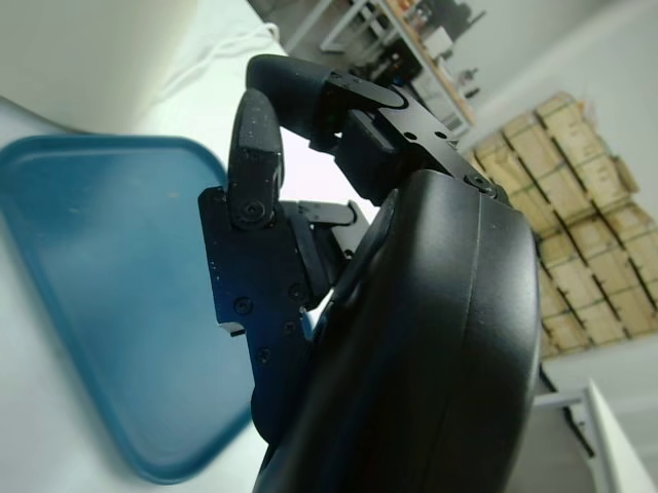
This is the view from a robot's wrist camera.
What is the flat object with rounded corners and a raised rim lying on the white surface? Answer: It is a tray.
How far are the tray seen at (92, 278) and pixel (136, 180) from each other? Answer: Approximately 0.09 m
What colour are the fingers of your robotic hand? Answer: My fingers are black.
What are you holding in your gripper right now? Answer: Nothing that can be seen.
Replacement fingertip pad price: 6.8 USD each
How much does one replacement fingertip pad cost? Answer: 6.8 USD
